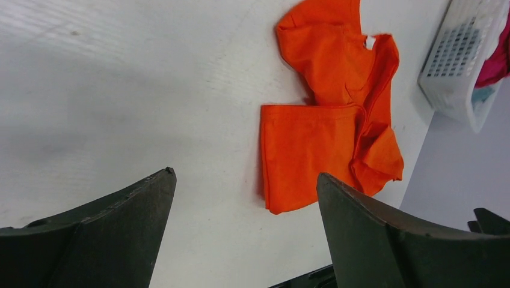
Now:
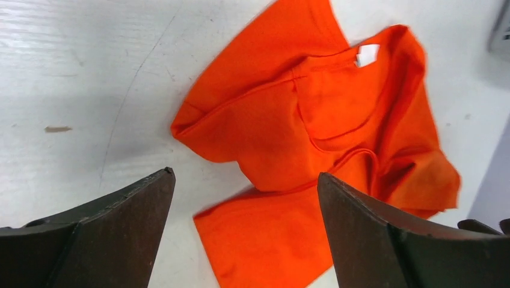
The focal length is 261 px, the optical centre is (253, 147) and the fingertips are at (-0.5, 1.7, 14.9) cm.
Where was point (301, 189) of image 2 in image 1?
[332, 107]
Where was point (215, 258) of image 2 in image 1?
[267, 145]
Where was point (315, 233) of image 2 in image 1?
[331, 150]
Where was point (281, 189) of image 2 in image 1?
[319, 104]
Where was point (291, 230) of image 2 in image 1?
[317, 141]
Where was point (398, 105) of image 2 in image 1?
[378, 87]
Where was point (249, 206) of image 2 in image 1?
[296, 112]
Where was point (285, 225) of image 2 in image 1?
[315, 135]
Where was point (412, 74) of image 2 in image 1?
[390, 65]
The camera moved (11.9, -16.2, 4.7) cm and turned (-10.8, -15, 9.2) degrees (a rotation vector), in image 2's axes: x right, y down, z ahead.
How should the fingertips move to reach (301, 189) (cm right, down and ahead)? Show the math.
Match in image 1: (332, 107)
Lens distortion: small
Corrected for the turn = (332, 107) rotated by (10.8, 15, -9.2) degrees = (409, 25)
Shift in y = 25 - 189 = -164 px
Pixels from centre = 25 - 147 = -122 px
Depth = (focal length * move down - pixels from centre * move ahead) / shift = (261 * (-16.2) - (-122) * 4.7) / (-164) = (-4228.2 - (-573.4)) / (-164) = -3654.8 / (-164) = 22.3 cm
Right of the camera = (x - centre x) * depth / focal length = (301 - 253) * 22.3 / 261 = 4.1 cm
Down from the camera = (y - centre y) * depth / focal length = (189 - 147) * 22.3 / 261 = 3.6 cm
Offset = (right, down, depth) - fingertips = (4.1, 3.6, 22.3) - (-0.5, 1.7, 14.9) = (4.6, 1.9, 7.4) cm
Would the fingertips close on that exact spot? no
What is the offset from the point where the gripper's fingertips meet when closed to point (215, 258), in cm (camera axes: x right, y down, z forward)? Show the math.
Match in image 1: (267, 145)
Lens distortion: small
Corrected for the turn = (267, 145) rotated by (10.8, 15, -9.2) degrees = (334, 85)
Shift in y = 85 - 258 = -173 px
Pixels from centre = 85 - 147 = -62 px
Depth = (focal length * move down - pixels from centre * move ahead) / shift = (261 * (-16.2) - (-62) * 4.7) / (-173) = (-4228.2 - (-291.4)) / (-173) = -3936.8 / (-173) = 22.8 cm
Right of the camera = (x - centre x) * depth / focal length = (215 - 253) * 22.8 / 261 = -3.3 cm
Down from the camera = (y - centre y) * depth / focal length = (258 - 147) * 22.8 / 261 = 9.7 cm
Offset = (right, down, depth) - fingertips = (-3.3, 9.7, 22.8) - (-0.5, 1.7, 14.9) = (-2.8, 8.0, 7.9) cm
Would the fingertips close on that exact spot? no
